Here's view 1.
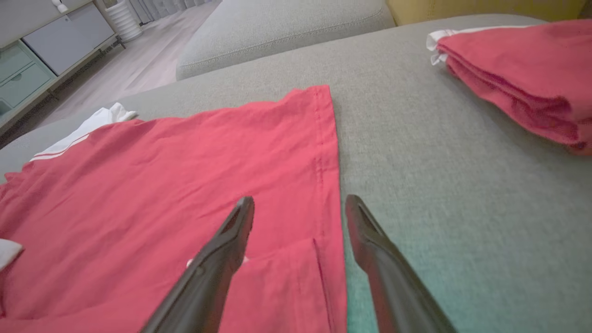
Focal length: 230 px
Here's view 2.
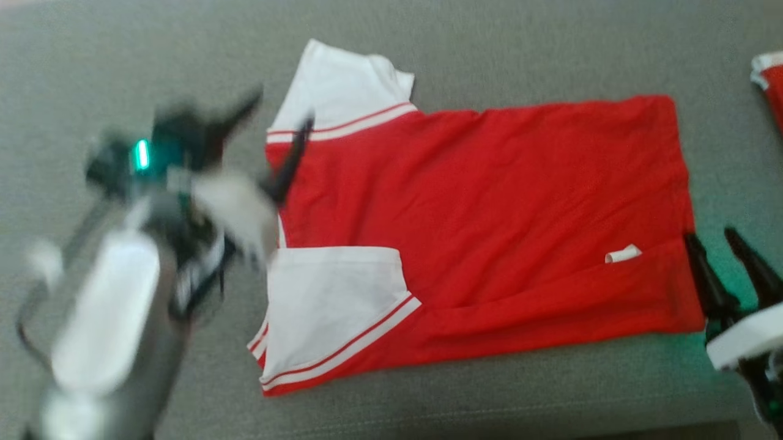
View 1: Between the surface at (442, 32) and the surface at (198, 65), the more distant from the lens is the surface at (198, 65).
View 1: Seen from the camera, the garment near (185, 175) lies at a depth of 192 millimeters.
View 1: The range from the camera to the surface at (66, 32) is 1849 millimeters.
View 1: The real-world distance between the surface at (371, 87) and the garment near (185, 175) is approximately 190 millimeters.
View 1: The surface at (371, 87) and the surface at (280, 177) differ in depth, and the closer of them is the surface at (280, 177).
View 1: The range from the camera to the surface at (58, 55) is 1771 millimeters.
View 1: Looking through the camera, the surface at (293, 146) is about 185 millimeters away.
